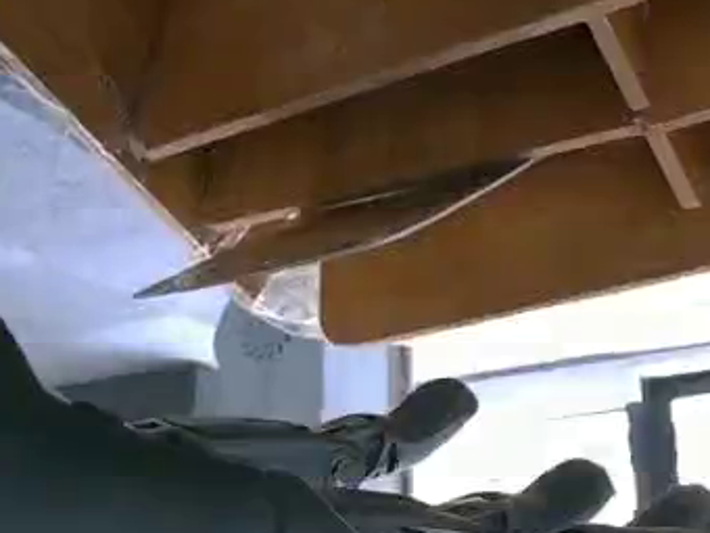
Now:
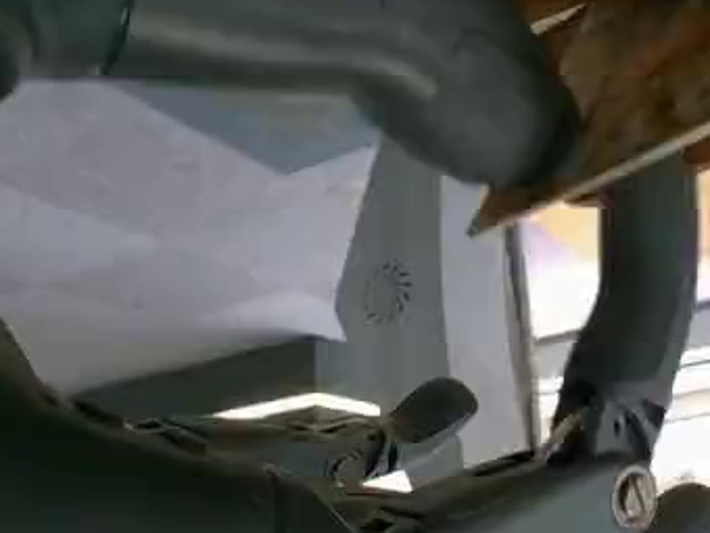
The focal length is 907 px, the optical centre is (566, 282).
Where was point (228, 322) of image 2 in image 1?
[107, 342]
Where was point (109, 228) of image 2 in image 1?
out of view
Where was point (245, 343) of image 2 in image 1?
[125, 364]
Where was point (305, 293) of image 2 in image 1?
[185, 322]
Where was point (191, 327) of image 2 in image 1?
[65, 347]
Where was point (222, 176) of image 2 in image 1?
[111, 198]
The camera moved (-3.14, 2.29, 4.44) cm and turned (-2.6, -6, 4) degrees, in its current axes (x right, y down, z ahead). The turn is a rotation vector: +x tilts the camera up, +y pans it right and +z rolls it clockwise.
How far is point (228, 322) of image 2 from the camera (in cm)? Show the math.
Match in image 1: (107, 342)
Lens distortion: small
Corrected for the turn = (107, 342) rotated by (2.6, 6, -4) degrees = (225, 326)
Shift in y = 326 - 322 = 4 px, too small to triangulate
Estimated depth ≈ 301.2 cm
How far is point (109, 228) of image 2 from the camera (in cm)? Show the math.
Match in image 1: out of view, so can't triangulate
Estimated depth ≈ 224.6 cm
